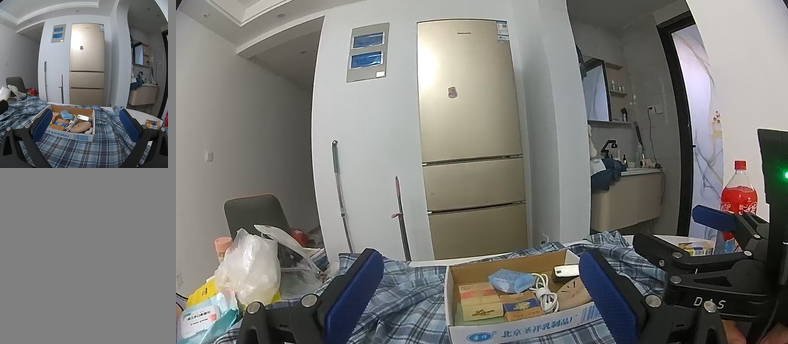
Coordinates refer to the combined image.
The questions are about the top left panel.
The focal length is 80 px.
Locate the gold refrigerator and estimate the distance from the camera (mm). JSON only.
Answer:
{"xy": [86, 56], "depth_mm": 1109}

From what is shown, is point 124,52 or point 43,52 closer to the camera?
point 124,52

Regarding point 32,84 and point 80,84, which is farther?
point 32,84

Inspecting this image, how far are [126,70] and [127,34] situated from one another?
26.72 inches

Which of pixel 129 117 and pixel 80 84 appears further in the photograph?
pixel 80 84

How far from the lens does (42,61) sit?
1.657 m

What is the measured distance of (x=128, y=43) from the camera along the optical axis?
1096 millimetres

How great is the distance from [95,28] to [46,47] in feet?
3.958

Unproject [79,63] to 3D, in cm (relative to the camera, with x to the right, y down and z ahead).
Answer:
(-6.3, -29.8, 112.9)

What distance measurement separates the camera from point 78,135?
0.211 meters

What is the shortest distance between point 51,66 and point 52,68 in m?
0.043

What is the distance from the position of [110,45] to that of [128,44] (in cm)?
50.8

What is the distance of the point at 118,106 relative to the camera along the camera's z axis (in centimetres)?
46.4

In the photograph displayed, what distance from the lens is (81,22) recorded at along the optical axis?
4.832ft

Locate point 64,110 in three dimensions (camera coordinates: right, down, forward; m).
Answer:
(-0.095, 0.129, 0.362)

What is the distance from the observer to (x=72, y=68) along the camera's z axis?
114.8 cm

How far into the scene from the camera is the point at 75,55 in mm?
1116

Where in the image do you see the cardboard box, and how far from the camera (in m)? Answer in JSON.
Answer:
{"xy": [71, 122], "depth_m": 0.292}

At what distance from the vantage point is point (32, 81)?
296.1 centimetres
